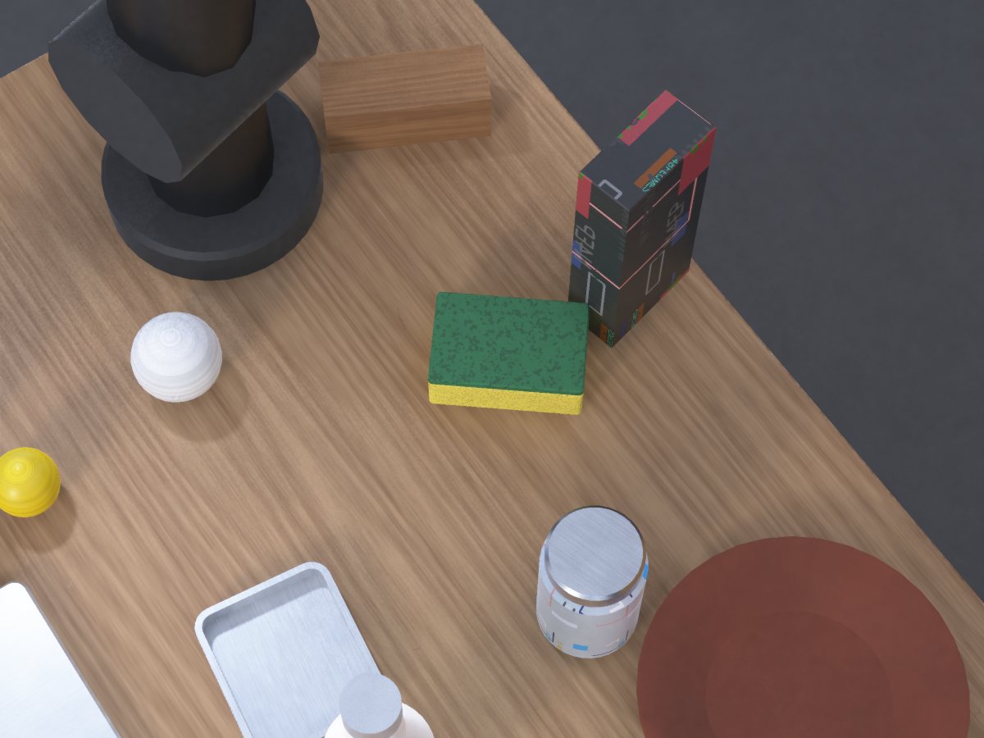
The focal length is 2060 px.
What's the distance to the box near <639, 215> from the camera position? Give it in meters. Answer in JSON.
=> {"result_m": 1.19}
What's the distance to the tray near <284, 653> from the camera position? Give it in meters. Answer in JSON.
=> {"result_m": 1.23}
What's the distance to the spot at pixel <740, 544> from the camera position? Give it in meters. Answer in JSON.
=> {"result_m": 1.25}
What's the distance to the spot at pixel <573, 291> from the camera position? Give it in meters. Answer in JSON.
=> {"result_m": 1.30}
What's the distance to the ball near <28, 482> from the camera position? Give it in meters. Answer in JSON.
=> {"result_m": 1.24}
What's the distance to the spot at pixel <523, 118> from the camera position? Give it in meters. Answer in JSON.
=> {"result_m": 1.40}
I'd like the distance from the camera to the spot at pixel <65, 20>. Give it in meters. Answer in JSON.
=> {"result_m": 2.28}
